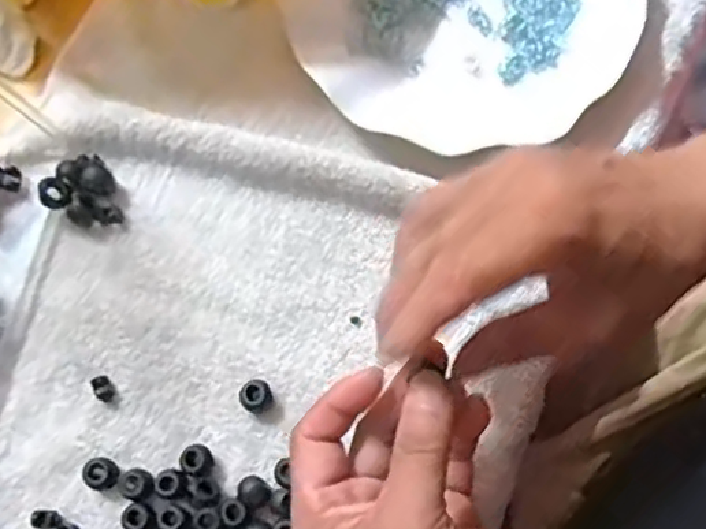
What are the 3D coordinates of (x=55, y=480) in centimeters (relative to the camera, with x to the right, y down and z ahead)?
(-14.3, 10.6, 39.8)

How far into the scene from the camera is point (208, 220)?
1.437ft

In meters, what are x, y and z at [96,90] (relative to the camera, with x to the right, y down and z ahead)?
(-0.133, -0.088, 0.471)

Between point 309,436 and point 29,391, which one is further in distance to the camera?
point 29,391

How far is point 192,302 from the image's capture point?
0.422 meters

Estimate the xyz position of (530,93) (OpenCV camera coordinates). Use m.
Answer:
(0.094, -0.087, 0.429)

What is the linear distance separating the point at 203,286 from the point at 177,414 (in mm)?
67

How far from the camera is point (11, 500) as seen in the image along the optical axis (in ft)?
1.306

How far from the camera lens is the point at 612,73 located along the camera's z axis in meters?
0.416

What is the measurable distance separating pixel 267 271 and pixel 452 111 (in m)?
0.127

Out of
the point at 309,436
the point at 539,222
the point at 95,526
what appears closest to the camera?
the point at 539,222

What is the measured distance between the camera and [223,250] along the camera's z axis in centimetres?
43.0

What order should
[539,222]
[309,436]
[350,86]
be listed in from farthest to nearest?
[350,86]
[309,436]
[539,222]

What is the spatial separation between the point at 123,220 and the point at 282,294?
0.092 m

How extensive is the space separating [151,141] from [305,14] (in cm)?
10.3

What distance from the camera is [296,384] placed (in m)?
0.400

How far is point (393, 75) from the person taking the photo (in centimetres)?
44.5

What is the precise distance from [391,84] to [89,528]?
270 millimetres

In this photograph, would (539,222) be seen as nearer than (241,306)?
Yes

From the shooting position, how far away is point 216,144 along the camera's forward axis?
435 millimetres

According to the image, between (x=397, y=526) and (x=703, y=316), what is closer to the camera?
(x=397, y=526)

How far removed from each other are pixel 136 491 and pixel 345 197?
178 millimetres

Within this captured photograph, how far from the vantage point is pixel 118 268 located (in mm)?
435
